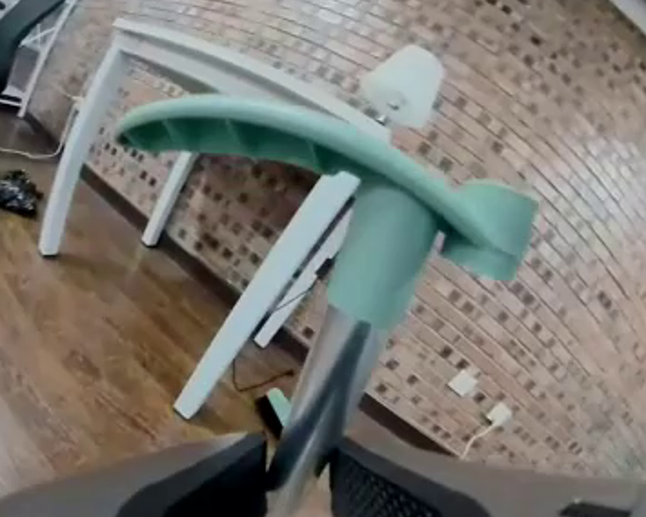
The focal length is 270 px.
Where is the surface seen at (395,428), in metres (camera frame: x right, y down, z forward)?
(0.330, 0.706, 1.023)

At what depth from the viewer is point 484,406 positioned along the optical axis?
0.971 meters

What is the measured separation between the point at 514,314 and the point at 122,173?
1832 mm

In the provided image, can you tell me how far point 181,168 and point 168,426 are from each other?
96.0 centimetres

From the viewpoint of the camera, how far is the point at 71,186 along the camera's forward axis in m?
0.611

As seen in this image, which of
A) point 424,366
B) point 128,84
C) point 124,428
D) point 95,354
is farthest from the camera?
point 128,84

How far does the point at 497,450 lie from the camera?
96.4cm

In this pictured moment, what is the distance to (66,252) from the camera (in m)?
0.700

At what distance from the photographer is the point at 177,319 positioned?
82.9 cm

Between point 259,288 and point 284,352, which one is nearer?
point 259,288

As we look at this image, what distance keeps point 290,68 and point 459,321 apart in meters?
1.164

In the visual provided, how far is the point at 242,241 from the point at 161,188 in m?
0.487

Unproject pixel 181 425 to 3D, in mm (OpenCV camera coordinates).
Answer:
(-328, 388, 512)

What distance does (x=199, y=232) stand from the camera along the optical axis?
43.84 inches

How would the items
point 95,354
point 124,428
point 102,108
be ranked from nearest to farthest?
point 124,428, point 95,354, point 102,108

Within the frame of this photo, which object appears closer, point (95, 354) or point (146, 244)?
point (95, 354)

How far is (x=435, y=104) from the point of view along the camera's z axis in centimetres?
94.1

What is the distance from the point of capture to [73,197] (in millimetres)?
989

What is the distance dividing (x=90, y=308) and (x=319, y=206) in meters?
0.699

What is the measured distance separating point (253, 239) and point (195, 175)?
0.392 metres

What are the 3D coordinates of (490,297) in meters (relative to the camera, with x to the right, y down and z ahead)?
(0.624, 0.128, 0.957)

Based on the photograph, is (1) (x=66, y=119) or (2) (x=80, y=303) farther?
(1) (x=66, y=119)

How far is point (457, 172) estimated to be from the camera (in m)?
0.949
